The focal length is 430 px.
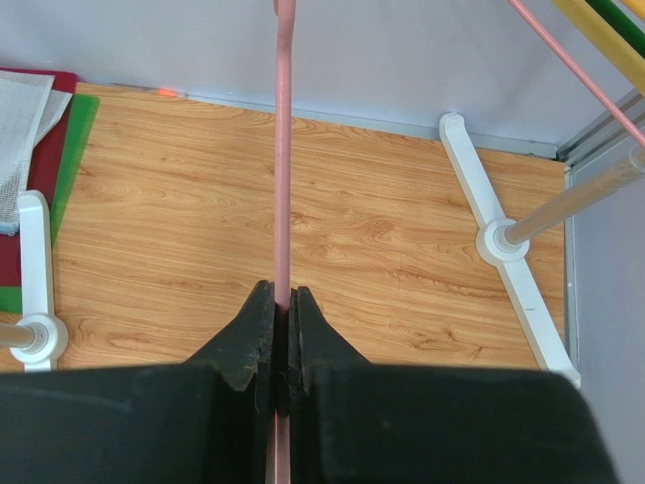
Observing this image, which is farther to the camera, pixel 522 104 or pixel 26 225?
pixel 522 104

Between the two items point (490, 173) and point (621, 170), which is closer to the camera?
point (621, 170)

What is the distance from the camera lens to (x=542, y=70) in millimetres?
513

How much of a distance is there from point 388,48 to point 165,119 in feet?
1.03

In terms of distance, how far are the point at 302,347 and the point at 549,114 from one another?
2.022ft

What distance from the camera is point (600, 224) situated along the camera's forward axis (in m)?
0.58

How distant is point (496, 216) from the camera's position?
1.884 ft

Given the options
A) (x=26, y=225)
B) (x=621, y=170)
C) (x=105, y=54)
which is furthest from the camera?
(x=105, y=54)

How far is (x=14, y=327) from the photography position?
1.380 feet

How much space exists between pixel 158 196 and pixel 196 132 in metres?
0.11

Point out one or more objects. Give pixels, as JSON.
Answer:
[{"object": "hanger", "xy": [283, 152]}]

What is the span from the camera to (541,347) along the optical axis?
536 mm

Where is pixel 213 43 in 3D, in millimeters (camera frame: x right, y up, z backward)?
(-132, 241, -514)

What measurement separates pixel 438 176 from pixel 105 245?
0.45 m

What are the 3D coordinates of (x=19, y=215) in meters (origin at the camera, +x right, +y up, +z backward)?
(-0.384, 0.034, -0.516)

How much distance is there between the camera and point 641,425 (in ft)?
1.60

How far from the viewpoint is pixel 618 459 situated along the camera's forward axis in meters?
0.51

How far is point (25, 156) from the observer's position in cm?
54.3
